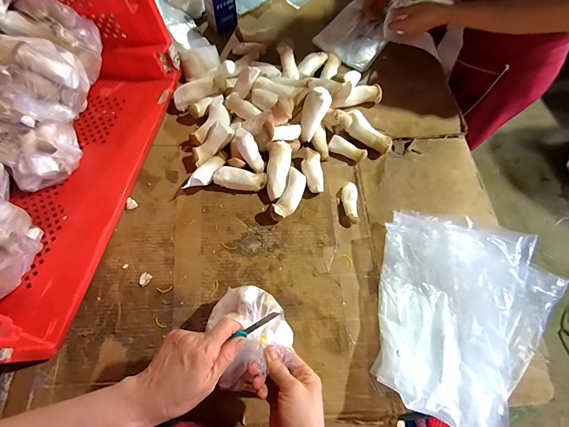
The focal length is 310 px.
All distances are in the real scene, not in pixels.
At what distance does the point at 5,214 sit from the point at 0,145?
0.381 feet

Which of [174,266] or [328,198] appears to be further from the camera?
[328,198]

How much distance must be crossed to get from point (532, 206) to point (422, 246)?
1.41 meters

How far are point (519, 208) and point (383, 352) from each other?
1.46 m

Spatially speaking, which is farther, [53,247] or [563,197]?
[563,197]

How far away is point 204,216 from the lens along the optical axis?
57.8cm

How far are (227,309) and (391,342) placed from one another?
249mm

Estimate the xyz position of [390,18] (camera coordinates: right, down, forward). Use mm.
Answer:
(235, -438, 709)

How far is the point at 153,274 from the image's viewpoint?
532 mm

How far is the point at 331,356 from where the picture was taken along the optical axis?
50.5 cm

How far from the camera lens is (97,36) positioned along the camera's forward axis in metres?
0.57

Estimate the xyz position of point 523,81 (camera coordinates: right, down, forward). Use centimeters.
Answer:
(53.6, -29.9, 73.2)

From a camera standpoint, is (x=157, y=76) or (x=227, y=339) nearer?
(x=227, y=339)

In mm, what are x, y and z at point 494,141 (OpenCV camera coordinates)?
(1130, -388, 1747)

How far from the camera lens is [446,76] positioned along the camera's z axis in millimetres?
759

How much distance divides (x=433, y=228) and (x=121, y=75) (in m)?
0.69

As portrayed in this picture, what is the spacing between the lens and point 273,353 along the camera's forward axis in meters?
0.37

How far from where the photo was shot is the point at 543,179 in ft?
5.45

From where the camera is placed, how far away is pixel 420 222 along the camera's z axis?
0.56 metres

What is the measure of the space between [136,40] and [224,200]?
37.8 cm

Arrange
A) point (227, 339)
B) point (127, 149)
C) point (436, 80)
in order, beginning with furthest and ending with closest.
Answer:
point (436, 80), point (127, 149), point (227, 339)

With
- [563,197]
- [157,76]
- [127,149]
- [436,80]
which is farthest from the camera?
[563,197]

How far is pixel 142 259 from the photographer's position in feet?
1.78
